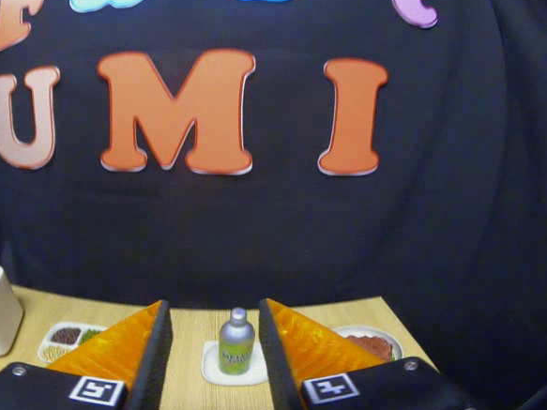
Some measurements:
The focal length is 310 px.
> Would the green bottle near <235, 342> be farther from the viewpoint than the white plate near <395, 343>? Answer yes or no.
no
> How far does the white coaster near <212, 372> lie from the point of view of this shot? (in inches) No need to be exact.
approx. 20 inches
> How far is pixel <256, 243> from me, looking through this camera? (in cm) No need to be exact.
approx. 75 centimeters
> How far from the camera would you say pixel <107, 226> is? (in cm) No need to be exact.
approx. 70 centimeters
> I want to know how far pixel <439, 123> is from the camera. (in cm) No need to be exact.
approx. 65 centimeters
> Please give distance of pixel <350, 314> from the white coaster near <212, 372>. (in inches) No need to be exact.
approx. 14 inches
